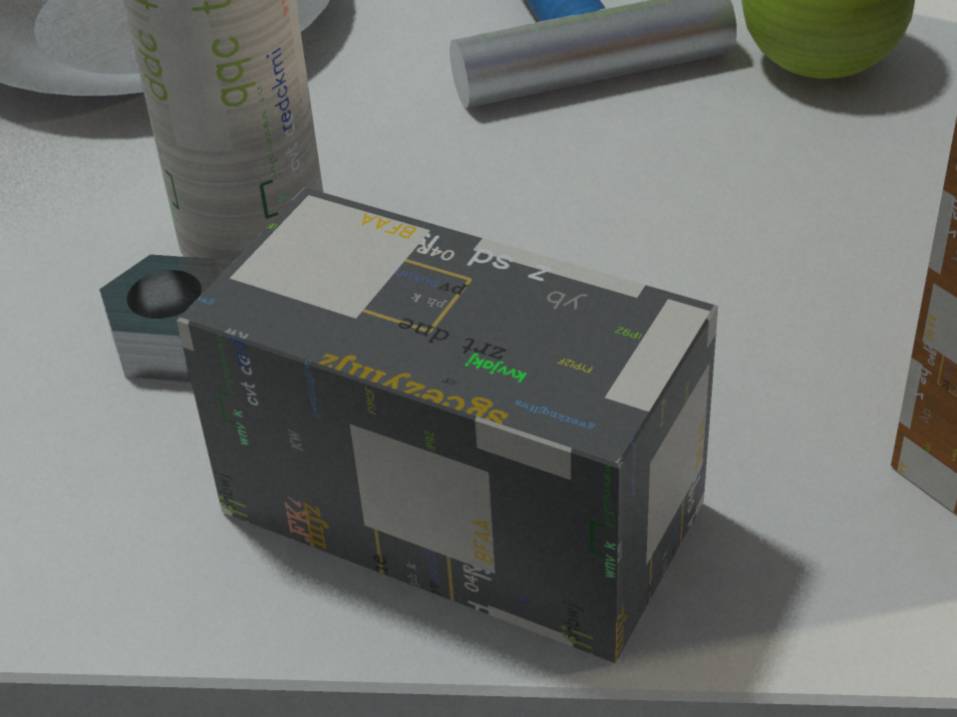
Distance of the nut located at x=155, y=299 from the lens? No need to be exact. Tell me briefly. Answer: The nut located at x=155, y=299 appears at a camera distance of 53 cm.
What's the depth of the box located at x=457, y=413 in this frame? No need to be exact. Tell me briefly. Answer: The range from the camera to the box located at x=457, y=413 is 39 cm.
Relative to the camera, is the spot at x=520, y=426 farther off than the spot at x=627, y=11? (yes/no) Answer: No
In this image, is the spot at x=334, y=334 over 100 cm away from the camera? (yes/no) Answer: No
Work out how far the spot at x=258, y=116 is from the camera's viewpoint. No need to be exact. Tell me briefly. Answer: The distance between the lens and the spot at x=258, y=116 is 50 cm.
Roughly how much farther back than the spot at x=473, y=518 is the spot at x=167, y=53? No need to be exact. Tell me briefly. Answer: In this image, the spot at x=167, y=53 is behind the spot at x=473, y=518 by roughly 7 cm.
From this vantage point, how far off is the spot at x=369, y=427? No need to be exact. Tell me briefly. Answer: From the viewpoint of this photo, the spot at x=369, y=427 is 41 cm away.
